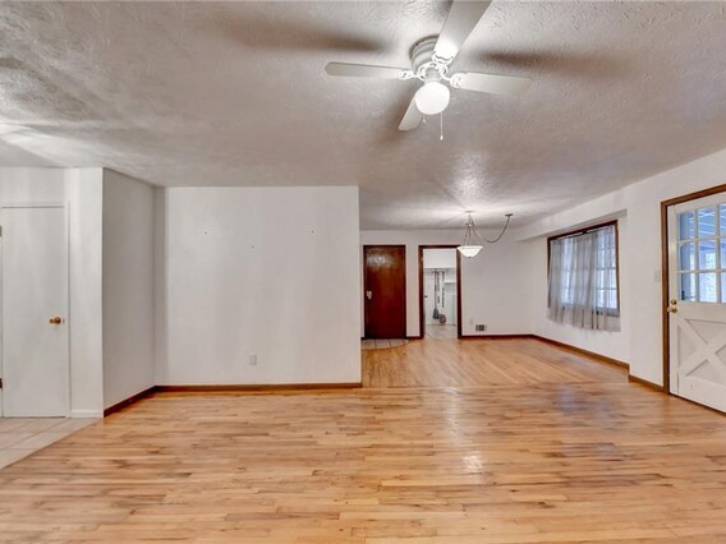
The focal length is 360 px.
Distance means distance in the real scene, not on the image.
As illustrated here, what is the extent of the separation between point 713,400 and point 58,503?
5.09 metres

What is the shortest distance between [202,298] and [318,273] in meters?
1.39

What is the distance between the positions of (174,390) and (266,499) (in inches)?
105

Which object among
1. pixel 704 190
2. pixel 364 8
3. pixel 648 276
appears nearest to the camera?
pixel 364 8

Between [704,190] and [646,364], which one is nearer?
[704,190]

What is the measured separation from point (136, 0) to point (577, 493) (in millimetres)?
3255

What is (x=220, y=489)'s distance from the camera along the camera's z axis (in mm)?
2178

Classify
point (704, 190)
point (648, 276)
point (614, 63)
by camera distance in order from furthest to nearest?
point (648, 276), point (704, 190), point (614, 63)

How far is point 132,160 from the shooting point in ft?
10.7

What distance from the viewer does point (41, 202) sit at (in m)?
3.44

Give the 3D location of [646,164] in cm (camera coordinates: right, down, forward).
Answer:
(276, -105, 347)

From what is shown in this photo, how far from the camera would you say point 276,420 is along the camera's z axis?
3.25 m

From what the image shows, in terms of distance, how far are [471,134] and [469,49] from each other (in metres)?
1.01

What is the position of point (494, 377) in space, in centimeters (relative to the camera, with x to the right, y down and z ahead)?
(167, 134, 456)

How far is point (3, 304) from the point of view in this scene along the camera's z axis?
3.41 metres

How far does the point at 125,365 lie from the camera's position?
3762mm

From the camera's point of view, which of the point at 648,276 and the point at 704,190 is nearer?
the point at 704,190

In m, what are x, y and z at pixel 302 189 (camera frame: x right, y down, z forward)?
(-0.71, -0.97, 4.23)

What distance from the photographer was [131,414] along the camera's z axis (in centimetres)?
348

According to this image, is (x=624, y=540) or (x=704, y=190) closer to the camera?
(x=624, y=540)

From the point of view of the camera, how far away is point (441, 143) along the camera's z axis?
9.47 ft

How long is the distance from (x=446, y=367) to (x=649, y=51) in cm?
421

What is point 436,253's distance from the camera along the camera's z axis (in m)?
10.8
